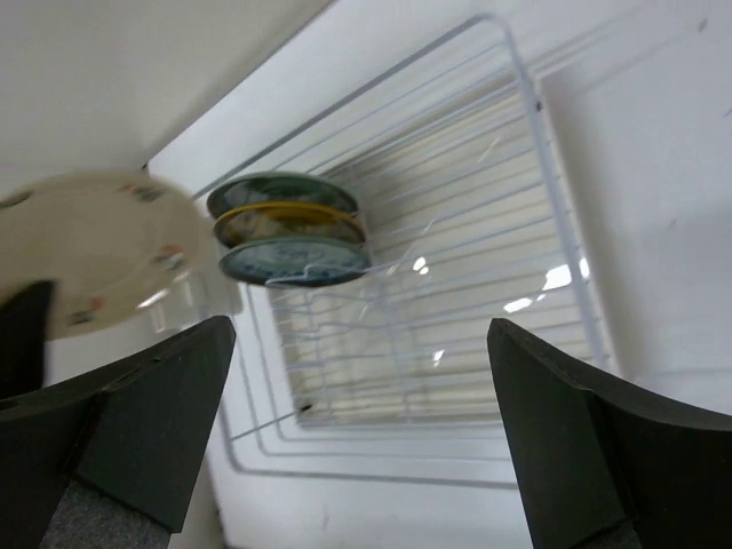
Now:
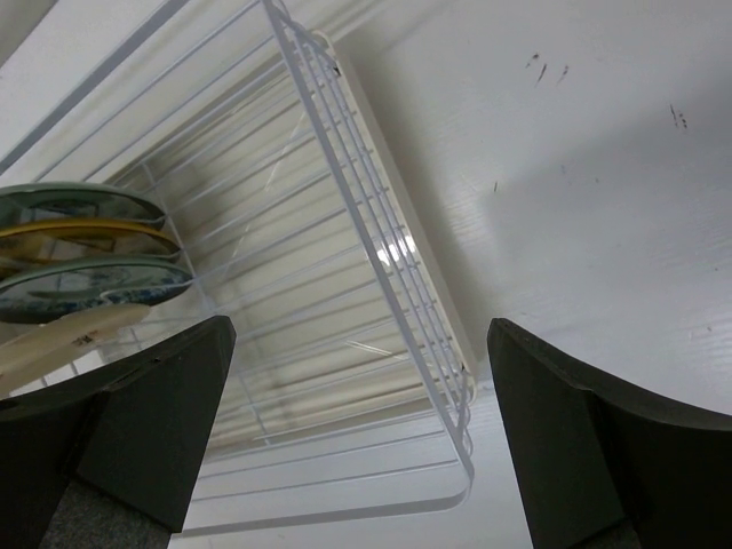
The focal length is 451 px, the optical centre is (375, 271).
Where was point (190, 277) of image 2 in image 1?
[369, 265]
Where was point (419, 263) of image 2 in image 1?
[588, 282]
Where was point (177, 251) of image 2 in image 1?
[363, 241]
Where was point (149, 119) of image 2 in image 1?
[356, 132]
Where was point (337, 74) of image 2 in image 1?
[538, 108]
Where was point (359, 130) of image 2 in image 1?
[545, 159]
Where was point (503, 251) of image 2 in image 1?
[669, 284]
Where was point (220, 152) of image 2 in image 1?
[413, 165]
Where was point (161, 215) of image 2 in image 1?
[356, 210]
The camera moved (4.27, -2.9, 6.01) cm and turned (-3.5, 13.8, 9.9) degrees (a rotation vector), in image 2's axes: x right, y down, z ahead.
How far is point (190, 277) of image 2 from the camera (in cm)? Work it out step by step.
Match in image 1: (369, 265)
Lens distortion: small
Corrected for the turn = (369, 265) rotated by (3.5, -13.8, -9.9) degrees = (255, 248)
Parallax in x = 255 - 190 = 65 px
Pixels from centre = 255 - 375 = -120 px
Depth = (focal length * move right - pixels from centre * move ahead) / parallax = (451 * 4.27 - (-120) * 6.01) / 65 = (1925.77 - (-721.2)) / 65 = 2646.97 / 65 = 40.7 cm
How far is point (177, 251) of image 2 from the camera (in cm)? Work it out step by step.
Match in image 1: (363, 241)
Lens distortion: small
Corrected for the turn = (363, 241) rotated by (3.5, -13.8, -9.9) degrees = (244, 224)
Parallax in x = 244 - 177 = 67 px
Pixels from centre = 244 - 375 = -131 px
Depth = (focal length * move right - pixels from centre * move ahead) / parallax = (451 * 4.27 - (-131) * 6.01) / 67 = (1925.77 - (-787.31)) / 67 = 2713.08 / 67 = 40.5 cm
